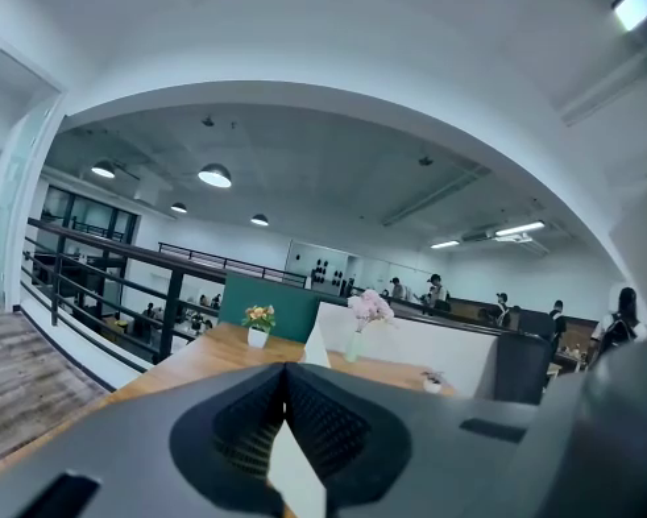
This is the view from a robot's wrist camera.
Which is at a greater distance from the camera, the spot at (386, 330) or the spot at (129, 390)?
The spot at (386, 330).
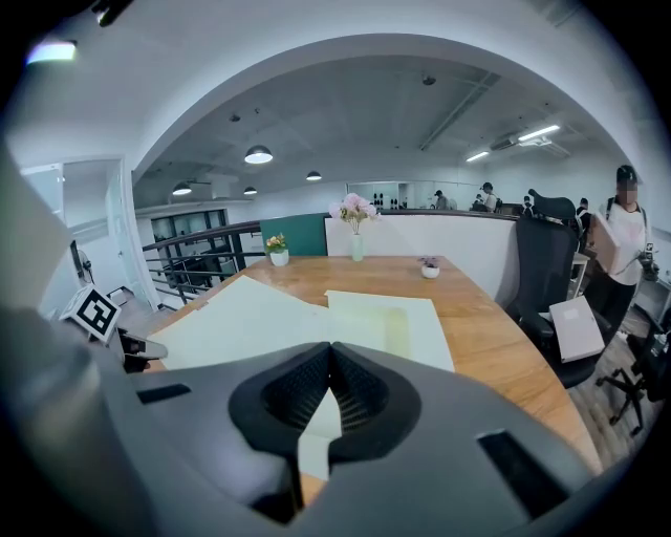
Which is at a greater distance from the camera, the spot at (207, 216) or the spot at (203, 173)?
The spot at (207, 216).
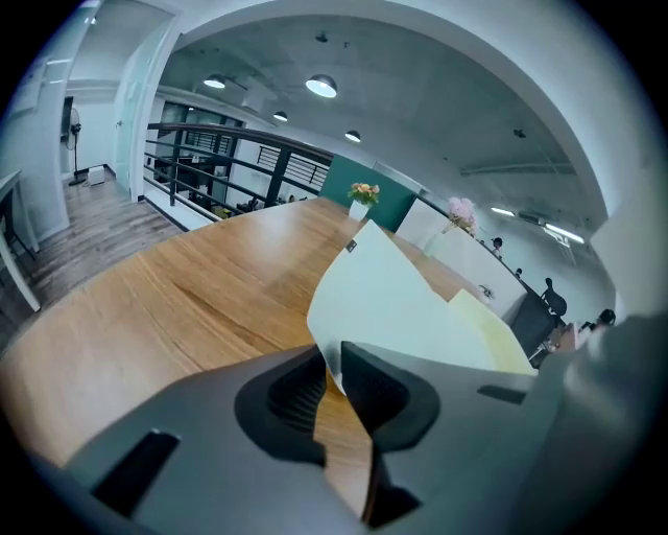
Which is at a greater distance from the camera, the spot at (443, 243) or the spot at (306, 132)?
The spot at (306, 132).
